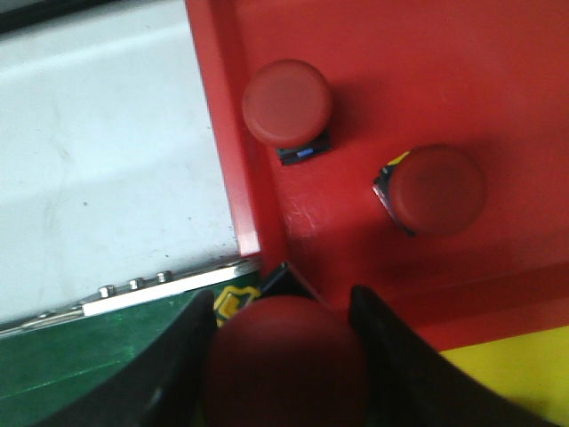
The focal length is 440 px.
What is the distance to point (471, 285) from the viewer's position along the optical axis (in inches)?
9.59

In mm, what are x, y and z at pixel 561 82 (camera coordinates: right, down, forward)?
(157, -68, 247)

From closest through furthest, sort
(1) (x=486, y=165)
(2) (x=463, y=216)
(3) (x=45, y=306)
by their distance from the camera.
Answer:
(2) (x=463, y=216), (1) (x=486, y=165), (3) (x=45, y=306)

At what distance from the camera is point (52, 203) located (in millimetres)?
274

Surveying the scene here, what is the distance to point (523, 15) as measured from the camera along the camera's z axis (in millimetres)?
251

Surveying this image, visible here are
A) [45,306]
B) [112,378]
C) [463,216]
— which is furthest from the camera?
[45,306]

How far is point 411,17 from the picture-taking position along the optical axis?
0.842 feet

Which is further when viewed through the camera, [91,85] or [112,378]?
[91,85]

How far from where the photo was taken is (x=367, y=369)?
9.2 centimetres

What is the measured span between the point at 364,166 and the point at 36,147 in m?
0.203

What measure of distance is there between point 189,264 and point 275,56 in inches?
5.30

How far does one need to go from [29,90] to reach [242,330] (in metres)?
0.259

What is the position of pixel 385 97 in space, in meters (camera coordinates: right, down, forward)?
(0.060, -0.062, 0.255)

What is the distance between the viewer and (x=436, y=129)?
0.252 meters

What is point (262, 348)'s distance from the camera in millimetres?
89

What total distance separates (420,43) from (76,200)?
0.227 meters

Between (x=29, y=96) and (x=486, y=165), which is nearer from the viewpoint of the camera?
(x=486, y=165)

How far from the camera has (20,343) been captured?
201 millimetres

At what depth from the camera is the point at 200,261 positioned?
26.2cm

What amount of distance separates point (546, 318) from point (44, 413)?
240mm

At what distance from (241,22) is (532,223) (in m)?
0.204

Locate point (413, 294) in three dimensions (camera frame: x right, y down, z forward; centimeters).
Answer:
(7.5, 5.2, 24.8)

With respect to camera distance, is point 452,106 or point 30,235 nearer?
point 452,106
